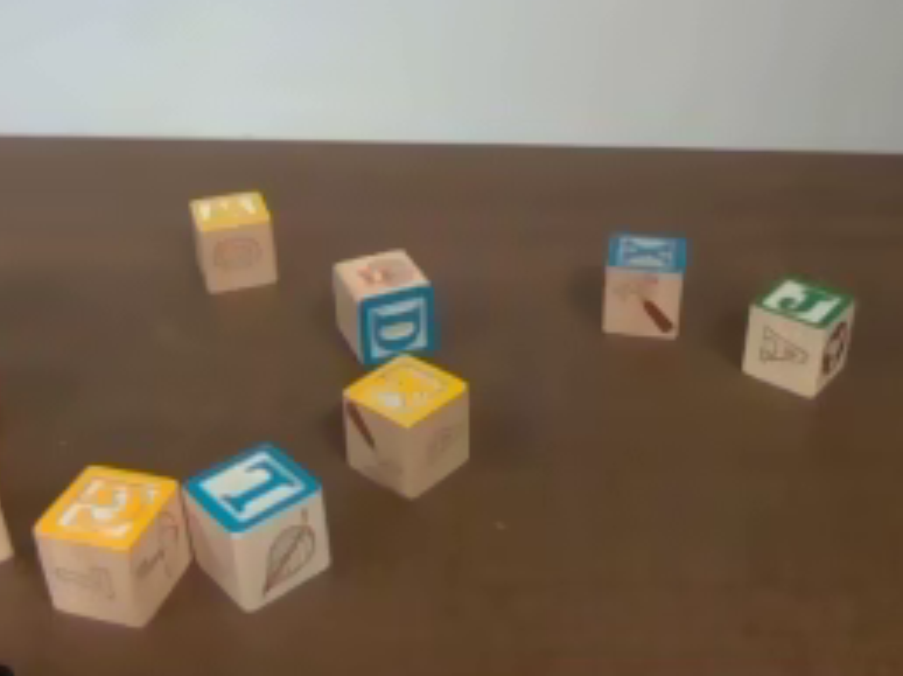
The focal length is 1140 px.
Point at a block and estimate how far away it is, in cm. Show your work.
Position in the image: (113, 523)
Edges: (35, 531), (190, 559)
Apparent size = sqrt((190 - 35)^2 + (559 - 531)^2) = 158 px
Real size: about 4.4 cm
Depth = focal length * real size / apparent size = 1140 * 4.4 / 158 = 31.7 cm
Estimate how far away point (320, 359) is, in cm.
45.1
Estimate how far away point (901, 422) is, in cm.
42.3
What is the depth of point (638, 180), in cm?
60.7
